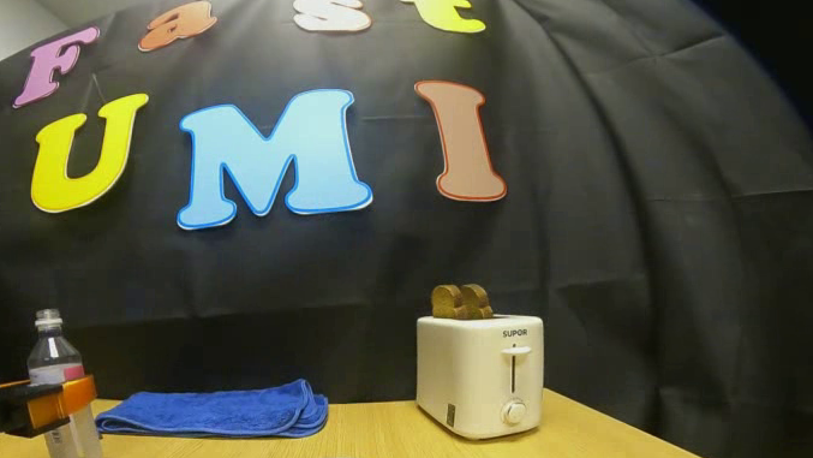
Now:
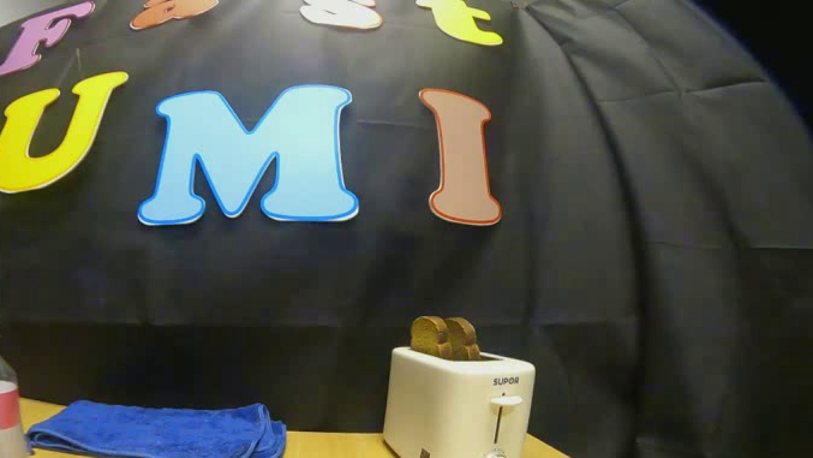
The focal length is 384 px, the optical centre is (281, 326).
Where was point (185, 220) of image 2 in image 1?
[220, 222]
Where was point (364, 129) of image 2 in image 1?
[369, 125]
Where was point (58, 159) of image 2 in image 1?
[96, 178]
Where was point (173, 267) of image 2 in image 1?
[213, 265]
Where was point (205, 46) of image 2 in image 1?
[213, 62]
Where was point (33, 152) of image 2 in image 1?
[71, 173]
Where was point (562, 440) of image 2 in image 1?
[585, 395]
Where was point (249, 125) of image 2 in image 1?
[265, 132]
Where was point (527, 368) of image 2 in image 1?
[535, 321]
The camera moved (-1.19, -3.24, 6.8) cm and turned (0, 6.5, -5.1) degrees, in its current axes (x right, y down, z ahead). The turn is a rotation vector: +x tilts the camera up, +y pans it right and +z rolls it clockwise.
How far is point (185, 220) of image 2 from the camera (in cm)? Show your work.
In image 1: (220, 222)
Lens distortion: too large to triangulate
Estimated depth ≈ 58.8 cm
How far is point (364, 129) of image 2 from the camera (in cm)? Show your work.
In image 1: (369, 125)
Lens distortion: too large to triangulate
Estimated depth ≈ 58.4 cm
